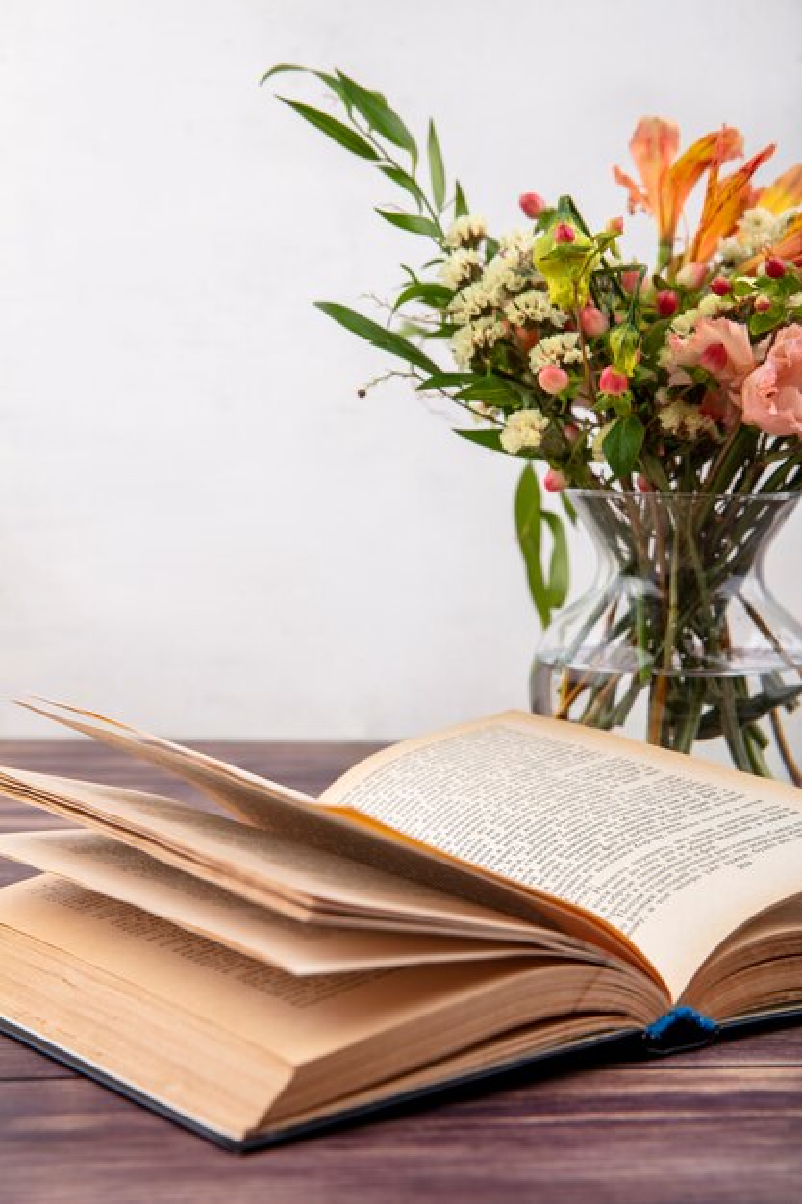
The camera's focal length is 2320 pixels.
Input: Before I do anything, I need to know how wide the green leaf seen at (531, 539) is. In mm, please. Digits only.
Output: 11
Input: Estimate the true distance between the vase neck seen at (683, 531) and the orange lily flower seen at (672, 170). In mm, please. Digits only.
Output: 143
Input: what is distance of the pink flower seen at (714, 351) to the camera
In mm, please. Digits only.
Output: 843
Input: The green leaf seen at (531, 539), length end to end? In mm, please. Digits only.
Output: 74
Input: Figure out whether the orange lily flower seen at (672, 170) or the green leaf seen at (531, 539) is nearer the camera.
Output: orange lily flower
